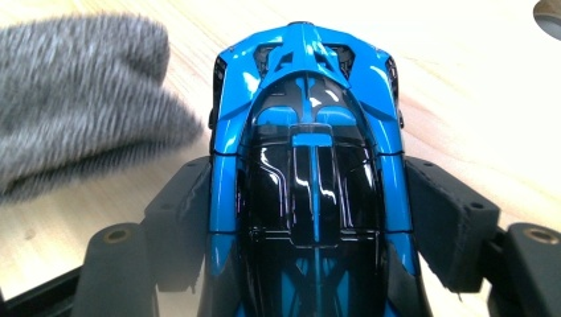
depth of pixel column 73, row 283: 57 millimeters
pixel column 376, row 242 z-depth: 77 millimeters
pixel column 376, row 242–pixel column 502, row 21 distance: 232 millimeters
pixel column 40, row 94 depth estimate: 117 millimeters
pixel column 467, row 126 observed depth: 182 millimeters
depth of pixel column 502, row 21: 214 millimeters
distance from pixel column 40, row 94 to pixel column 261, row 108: 98 millimeters
